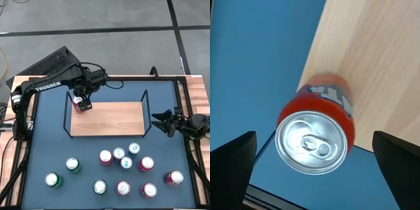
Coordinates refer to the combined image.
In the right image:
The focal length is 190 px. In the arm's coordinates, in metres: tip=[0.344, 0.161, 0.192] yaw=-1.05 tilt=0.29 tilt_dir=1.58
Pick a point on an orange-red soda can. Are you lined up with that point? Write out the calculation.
Orange-red soda can: pixel (314, 137)
Spot straight below the gripper: (322, 123)
Gap right in the image ≈ -0.006 m
Gap up in the image ≈ -0.012 m
Image right, in the arm's axes = (cos(yaw), sin(yaw)) = (cos(-1.05), sin(-1.05)) = (0.498, -0.867)
Image up, in the arm's axes = (-sin(yaw), cos(yaw)) = (0.867, 0.498)
Move = gap right * image right + gap up * image up = -0.006 * (0.498, -0.867) + (-0.012) * (0.867, 0.498) = (-0.013, -0.001) m
Target = tip + move = (0.344, 0.161) + (-0.013, -0.001) = (0.331, 0.160) m
Distance to move = sqrt((-0.013)^2 + (-0.001)^2) = 0.013 m
Lined up (within 0.02 m)? 0.013 < 0.02, so yes
